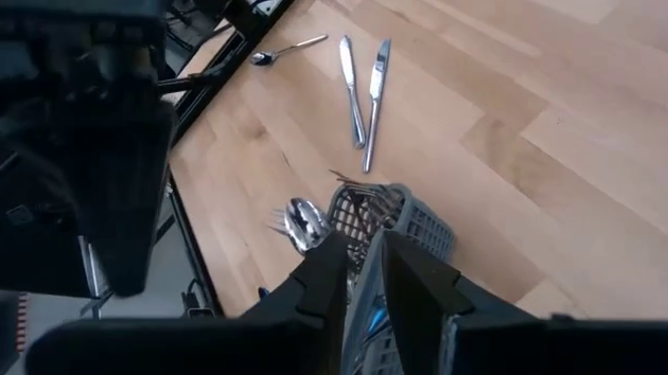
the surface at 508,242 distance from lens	354 mm
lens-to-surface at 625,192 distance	315 mm
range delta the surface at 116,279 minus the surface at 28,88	22 mm
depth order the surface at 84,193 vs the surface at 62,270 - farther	the surface at 62,270
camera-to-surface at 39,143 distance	129 mm
